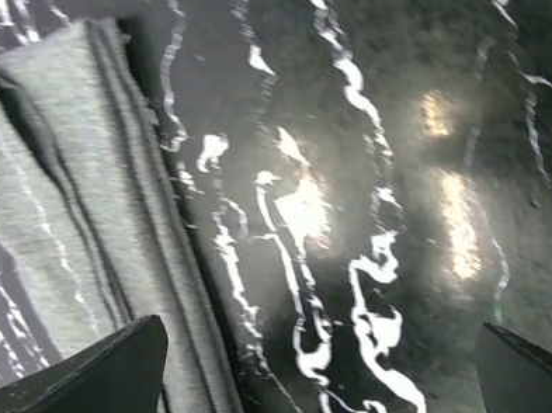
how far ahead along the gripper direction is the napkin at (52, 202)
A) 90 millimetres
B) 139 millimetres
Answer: B
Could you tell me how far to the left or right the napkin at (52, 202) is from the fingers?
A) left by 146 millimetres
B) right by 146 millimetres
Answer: A
